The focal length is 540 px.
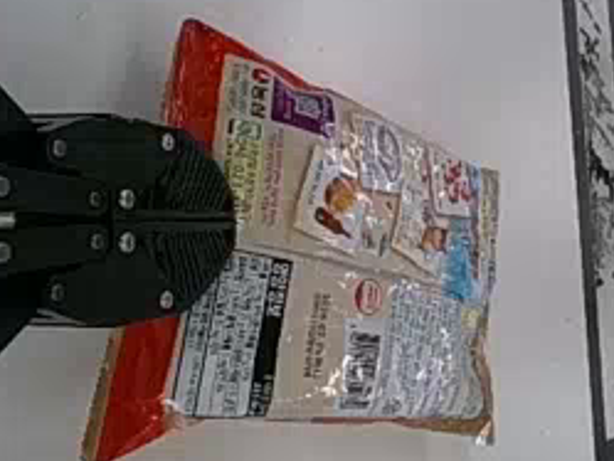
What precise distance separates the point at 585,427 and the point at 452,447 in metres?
0.19

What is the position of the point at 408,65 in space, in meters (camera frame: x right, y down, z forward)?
(0.069, -0.114, 0.359)

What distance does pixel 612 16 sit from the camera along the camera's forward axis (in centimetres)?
255.2

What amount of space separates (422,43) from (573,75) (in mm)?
2164

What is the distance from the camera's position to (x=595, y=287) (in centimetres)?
206.6

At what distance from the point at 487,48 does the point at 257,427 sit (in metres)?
0.34

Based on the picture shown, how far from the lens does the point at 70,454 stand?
215mm

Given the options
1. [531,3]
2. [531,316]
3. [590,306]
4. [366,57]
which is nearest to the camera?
[366,57]

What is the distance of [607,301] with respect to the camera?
6.977 feet

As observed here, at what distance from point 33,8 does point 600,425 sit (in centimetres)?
230.5

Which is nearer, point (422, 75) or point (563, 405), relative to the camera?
point (422, 75)

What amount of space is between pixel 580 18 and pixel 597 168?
2.367ft

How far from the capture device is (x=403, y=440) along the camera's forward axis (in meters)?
0.31

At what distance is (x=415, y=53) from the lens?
0.37 metres

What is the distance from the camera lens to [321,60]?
31.5 centimetres

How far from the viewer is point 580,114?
2.17 meters

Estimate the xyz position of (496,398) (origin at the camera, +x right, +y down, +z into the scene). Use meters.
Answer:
(0.135, 0.120, 0.368)

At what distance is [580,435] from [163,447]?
1.205 feet

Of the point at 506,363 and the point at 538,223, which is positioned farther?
the point at 538,223

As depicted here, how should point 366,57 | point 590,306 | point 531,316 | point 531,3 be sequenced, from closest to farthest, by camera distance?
point 366,57 → point 531,316 → point 531,3 → point 590,306

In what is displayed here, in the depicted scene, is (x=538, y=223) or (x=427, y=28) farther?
(x=538, y=223)

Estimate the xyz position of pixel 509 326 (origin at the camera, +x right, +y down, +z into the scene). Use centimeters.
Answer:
(15.4, 7.4, 39.0)

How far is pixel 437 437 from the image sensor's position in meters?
0.33
